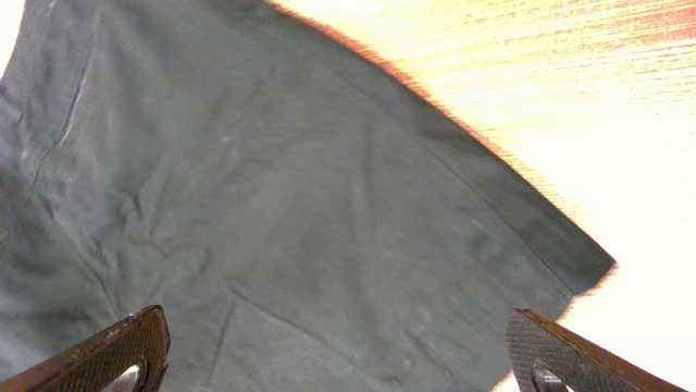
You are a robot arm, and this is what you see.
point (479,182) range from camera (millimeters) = 226
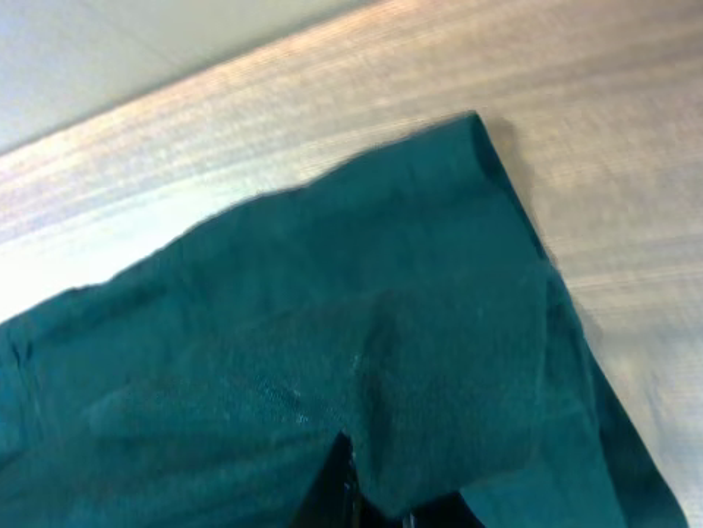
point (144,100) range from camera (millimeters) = 446
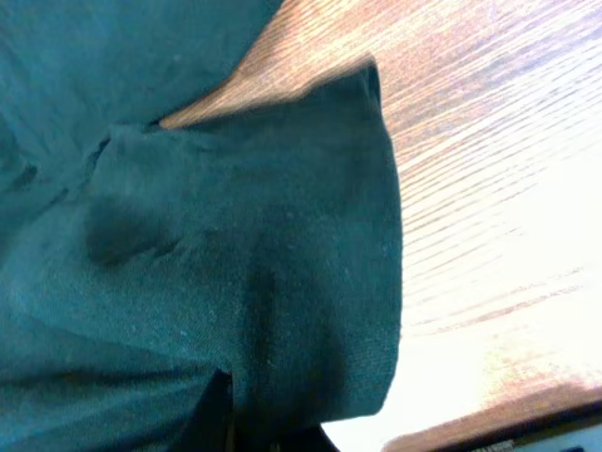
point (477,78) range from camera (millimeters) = 298
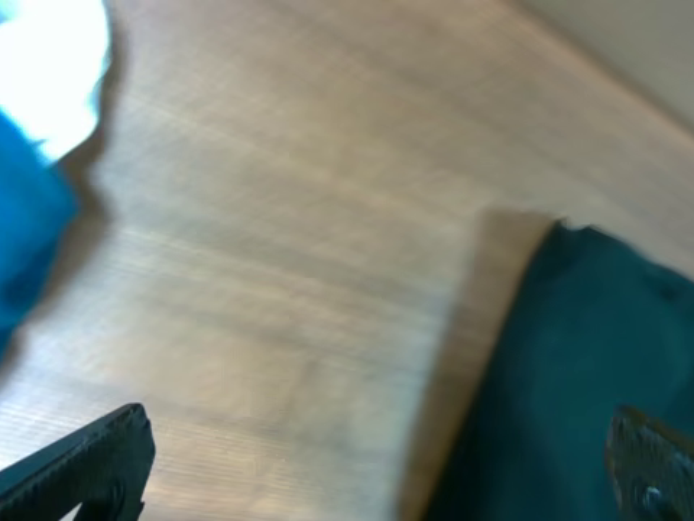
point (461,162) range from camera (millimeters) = 319
